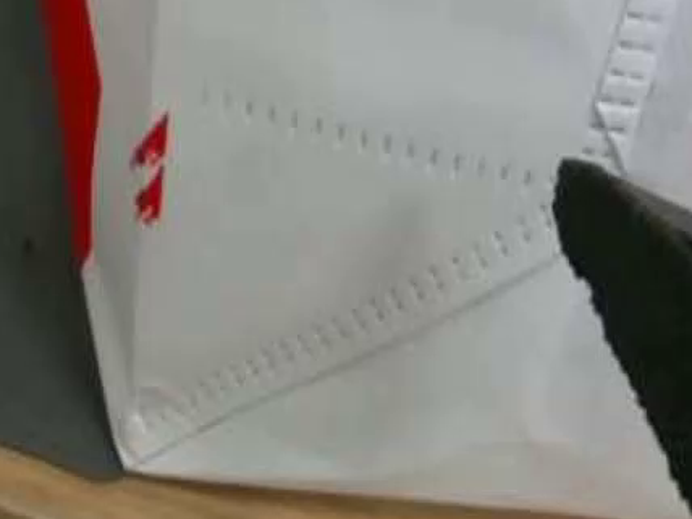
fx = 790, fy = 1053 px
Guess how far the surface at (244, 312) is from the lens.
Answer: 195 millimeters
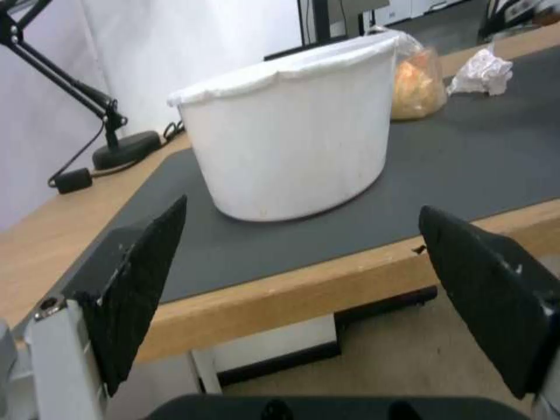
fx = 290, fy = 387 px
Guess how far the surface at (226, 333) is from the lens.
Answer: 198 millimeters
